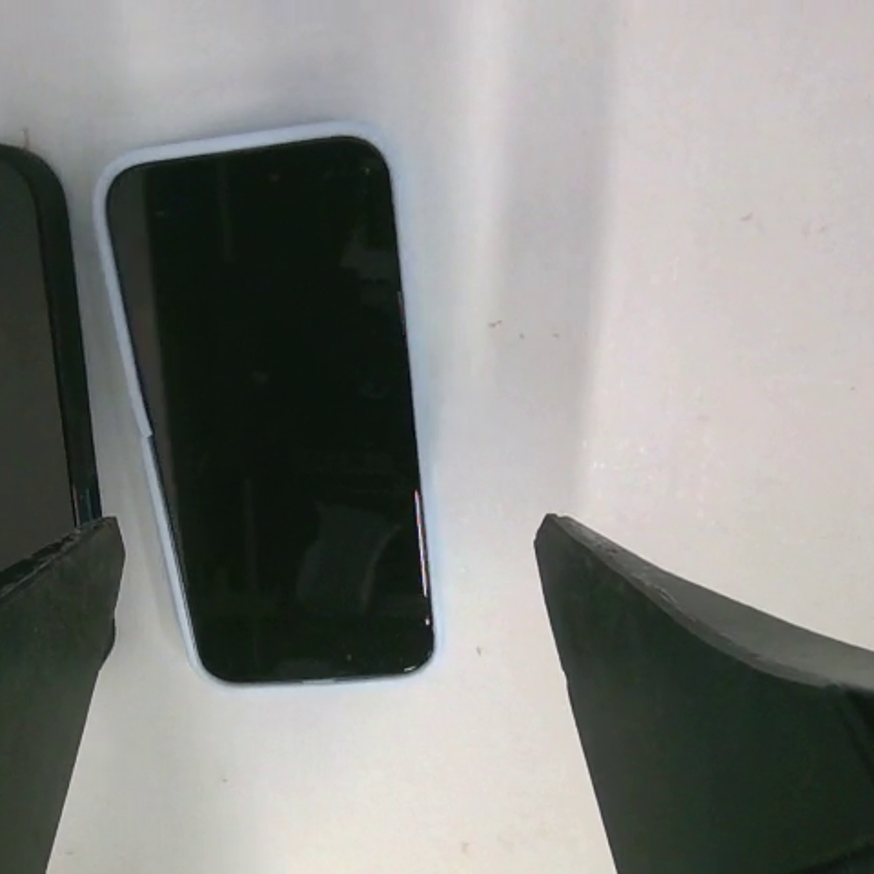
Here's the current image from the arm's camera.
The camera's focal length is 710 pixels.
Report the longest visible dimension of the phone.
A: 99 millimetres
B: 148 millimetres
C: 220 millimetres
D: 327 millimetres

B

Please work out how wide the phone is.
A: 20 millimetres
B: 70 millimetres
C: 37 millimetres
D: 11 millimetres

B

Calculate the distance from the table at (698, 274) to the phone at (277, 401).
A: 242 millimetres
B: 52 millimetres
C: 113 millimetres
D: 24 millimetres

C

